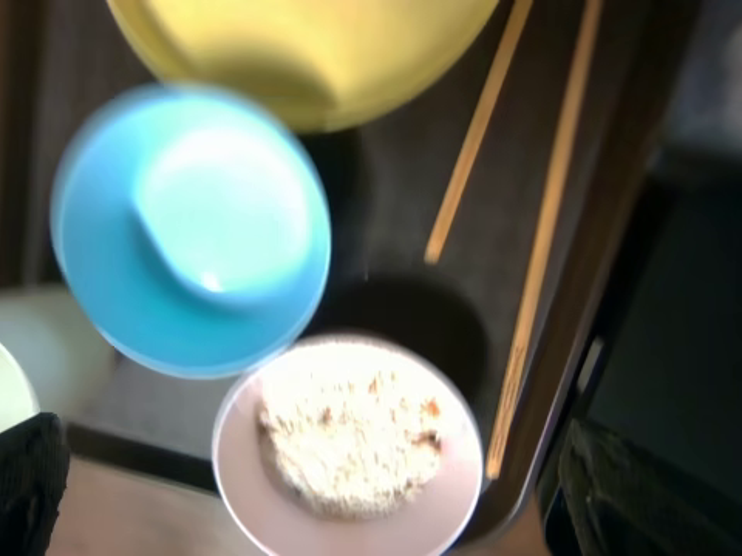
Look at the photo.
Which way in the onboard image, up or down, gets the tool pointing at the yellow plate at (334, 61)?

up

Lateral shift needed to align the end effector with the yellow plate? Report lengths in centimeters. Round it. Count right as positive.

1

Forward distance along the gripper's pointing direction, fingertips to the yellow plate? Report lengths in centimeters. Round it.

18

